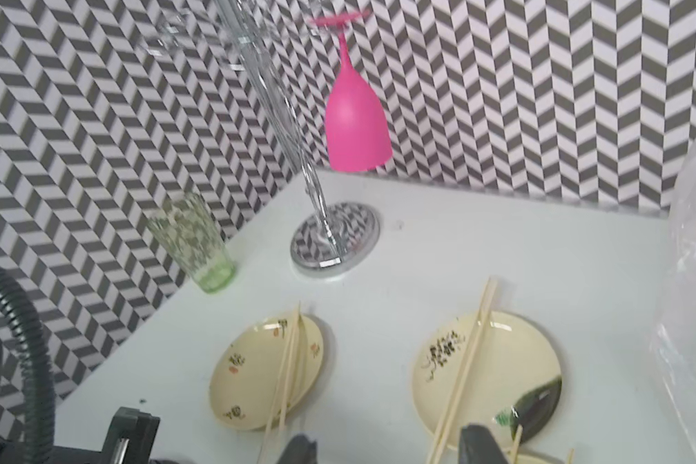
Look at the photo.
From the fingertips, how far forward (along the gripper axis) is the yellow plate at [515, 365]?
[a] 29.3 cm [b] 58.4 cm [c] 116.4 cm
[a] 29.3 cm
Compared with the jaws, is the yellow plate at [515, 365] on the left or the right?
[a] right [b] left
[a] right
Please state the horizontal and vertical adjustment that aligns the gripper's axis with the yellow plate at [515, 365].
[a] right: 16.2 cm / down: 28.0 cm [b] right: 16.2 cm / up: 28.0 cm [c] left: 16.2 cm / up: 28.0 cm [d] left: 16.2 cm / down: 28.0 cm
[a] right: 16.2 cm / down: 28.0 cm
